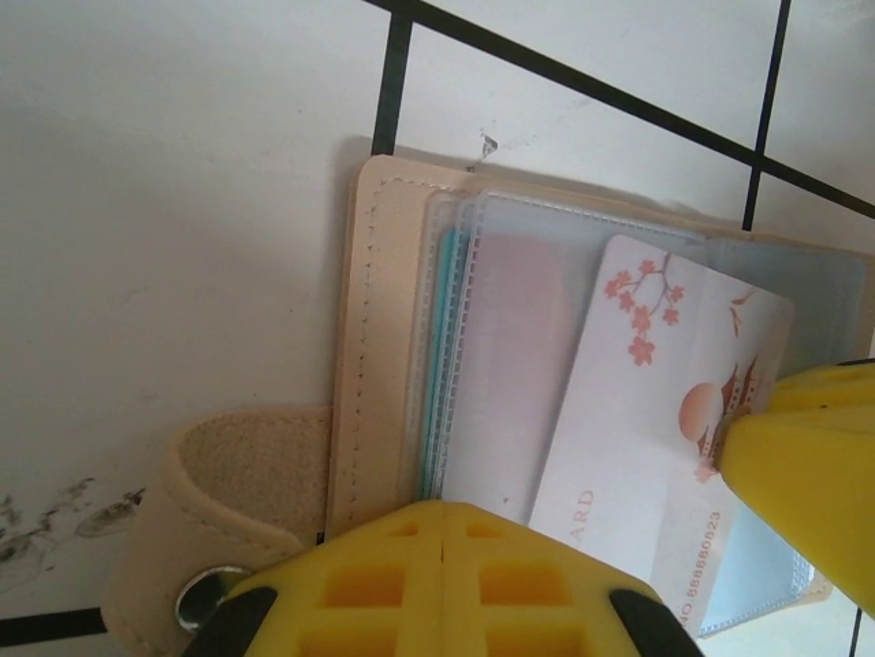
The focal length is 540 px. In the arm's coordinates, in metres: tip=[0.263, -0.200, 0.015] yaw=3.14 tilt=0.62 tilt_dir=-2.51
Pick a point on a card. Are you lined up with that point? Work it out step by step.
Card: pixel (681, 341)
Spot straight below the gripper: (423, 512)
Offset right in the picture ≈ 0.054 m
Offset up in the picture ≈ 0.029 m
Picture right, in the arm's axes = (cos(yaw), sin(yaw)) = (cos(3.14), sin(3.14)) = (-1.000, 0.002)
Picture up, in the arm's axes = (-sin(yaw), cos(yaw)) = (-0.002, -1.000)
Move = offset right * picture right + offset up * picture up = 0.054 * (-1.000, 0.002) + 0.029 * (-0.002, -1.000) = (-0.054, -0.029) m
Goal = tip + move = (0.263, -0.200) + (-0.054, -0.029) = (0.209, -0.229) m
Distance to move = sqrt((-0.054)^2 + (-0.029)^2) = 0.061 m
Lined up (within 0.02 m)? 0.061 >= 0.02, so no
